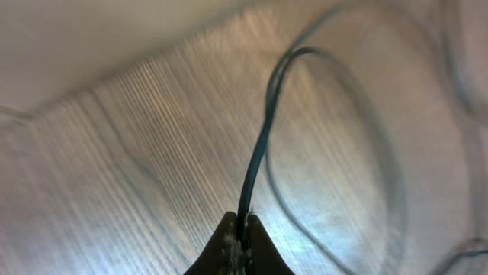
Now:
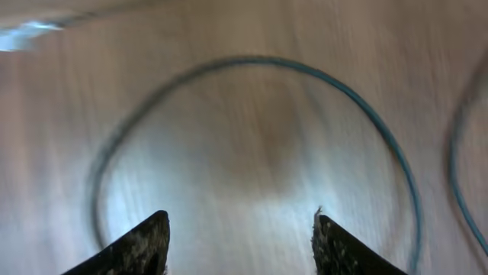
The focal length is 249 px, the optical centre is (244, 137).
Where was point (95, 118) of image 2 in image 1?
out of view
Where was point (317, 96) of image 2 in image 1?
[146, 163]
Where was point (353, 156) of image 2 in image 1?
[189, 200]
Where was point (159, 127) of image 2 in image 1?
[19, 230]
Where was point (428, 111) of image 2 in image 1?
[234, 148]
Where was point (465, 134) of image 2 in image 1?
[266, 155]
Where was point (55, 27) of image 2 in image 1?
out of view
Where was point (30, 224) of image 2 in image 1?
out of view
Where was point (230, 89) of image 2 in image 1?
[75, 180]
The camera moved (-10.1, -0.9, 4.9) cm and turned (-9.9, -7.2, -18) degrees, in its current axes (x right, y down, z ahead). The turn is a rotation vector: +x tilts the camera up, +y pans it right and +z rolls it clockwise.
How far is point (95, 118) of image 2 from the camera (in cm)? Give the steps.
Same point in image 1: out of view, so can't triangulate
Depth ≈ 17.1 cm
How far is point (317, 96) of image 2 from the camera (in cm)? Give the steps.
Same point in image 1: (146, 163)
Lens distortion: small
With the camera's turn undone = (146, 163) rotated by (9.9, 7.2, 18) degrees = (183, 95)
Parallax in x = 183 - 317 = -134 px
Pixels from centre = 183 - 244 = -61 px
Depth = (focal length × move right - pixels from centre × move ahead) / parallax = (249 × (-10.1) - (-61) × 4.9) / (-134) = (-2514.9 - (-298.9)) / (-134) = -2216 / (-134) = 16.5 cm
